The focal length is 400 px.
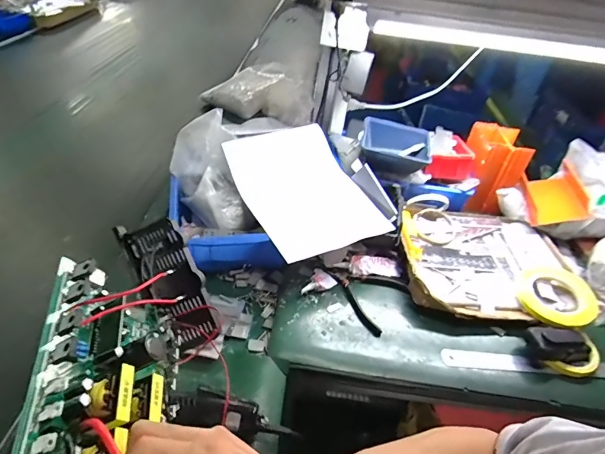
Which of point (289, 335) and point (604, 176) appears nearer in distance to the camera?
point (289, 335)

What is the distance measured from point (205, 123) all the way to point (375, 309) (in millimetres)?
454

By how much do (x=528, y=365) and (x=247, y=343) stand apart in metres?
0.42

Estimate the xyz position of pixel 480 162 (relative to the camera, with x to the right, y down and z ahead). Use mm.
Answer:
(358, -130, 807)

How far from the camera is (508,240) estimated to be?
0.79m

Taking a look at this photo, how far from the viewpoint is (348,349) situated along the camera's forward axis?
0.59m

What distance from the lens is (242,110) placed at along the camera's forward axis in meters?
1.10

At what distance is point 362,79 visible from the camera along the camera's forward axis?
2.551 feet

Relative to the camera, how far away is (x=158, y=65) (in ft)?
6.58

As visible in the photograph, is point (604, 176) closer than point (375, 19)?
No

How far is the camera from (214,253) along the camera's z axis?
2.130 ft

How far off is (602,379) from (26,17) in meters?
1.91

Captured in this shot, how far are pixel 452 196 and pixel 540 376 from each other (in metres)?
0.35

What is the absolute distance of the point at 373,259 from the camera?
28.13 inches

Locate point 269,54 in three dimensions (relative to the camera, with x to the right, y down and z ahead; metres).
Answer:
(-0.155, -0.803, 1.876)

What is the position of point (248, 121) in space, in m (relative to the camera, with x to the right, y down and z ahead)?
(-0.147, -0.287, 1.097)

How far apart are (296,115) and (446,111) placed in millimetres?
1600

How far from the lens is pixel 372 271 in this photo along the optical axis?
27.92 inches

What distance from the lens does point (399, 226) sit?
0.73 metres

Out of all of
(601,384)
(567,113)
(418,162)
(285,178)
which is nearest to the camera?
(601,384)

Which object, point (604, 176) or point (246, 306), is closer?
point (246, 306)

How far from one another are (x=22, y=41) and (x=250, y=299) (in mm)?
1431

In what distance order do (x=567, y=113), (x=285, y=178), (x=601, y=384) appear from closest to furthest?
(x=601, y=384) → (x=285, y=178) → (x=567, y=113)
